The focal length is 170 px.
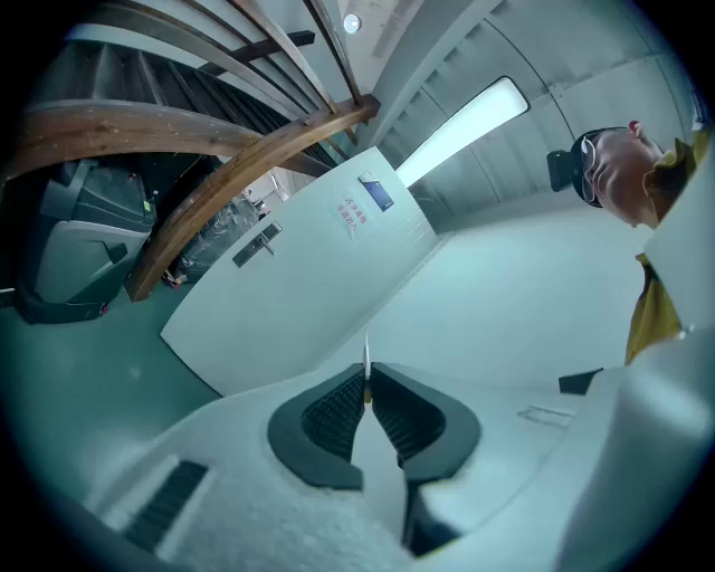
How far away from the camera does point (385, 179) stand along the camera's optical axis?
3.593ft

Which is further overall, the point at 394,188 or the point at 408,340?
the point at 394,188

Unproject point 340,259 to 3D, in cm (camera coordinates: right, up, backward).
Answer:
(-11.9, 15.7, -106.1)

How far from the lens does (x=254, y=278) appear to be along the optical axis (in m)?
0.904

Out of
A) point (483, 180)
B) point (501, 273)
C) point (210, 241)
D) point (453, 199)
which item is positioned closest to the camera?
point (501, 273)

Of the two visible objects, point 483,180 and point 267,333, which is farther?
point 483,180

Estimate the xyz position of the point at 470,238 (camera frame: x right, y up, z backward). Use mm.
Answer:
(783, 322, -1035)

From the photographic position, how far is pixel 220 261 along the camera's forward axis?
82.6 cm

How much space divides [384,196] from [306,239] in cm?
62.6

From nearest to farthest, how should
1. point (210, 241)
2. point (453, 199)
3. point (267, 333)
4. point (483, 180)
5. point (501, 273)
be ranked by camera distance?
1. point (501, 273)
2. point (267, 333)
3. point (483, 180)
4. point (210, 241)
5. point (453, 199)

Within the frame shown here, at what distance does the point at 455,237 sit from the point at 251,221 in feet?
6.459

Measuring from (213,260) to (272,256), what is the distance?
4.166 feet

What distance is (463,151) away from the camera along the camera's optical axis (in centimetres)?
104.0

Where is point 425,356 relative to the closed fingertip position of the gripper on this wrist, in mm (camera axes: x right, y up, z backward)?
(230, -208, -447)

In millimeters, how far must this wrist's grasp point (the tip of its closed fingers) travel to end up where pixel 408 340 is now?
642

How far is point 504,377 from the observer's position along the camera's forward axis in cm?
31.0

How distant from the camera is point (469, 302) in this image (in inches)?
24.11

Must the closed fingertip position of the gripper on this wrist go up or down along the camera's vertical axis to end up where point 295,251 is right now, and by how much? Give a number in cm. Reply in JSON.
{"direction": "up", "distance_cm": 24.9}

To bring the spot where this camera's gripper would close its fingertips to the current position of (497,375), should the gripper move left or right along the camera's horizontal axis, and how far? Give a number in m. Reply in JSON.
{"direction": "right", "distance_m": 0.344}

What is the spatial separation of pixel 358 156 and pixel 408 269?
894 millimetres

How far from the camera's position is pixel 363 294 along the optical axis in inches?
44.68

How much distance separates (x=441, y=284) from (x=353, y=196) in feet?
2.559

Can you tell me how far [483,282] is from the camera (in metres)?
0.640

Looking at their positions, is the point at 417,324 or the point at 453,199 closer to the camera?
the point at 417,324

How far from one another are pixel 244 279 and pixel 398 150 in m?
1.927

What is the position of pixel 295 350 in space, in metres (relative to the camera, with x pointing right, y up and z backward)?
(-0.411, -0.428, -1.016)

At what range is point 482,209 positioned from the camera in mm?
1307
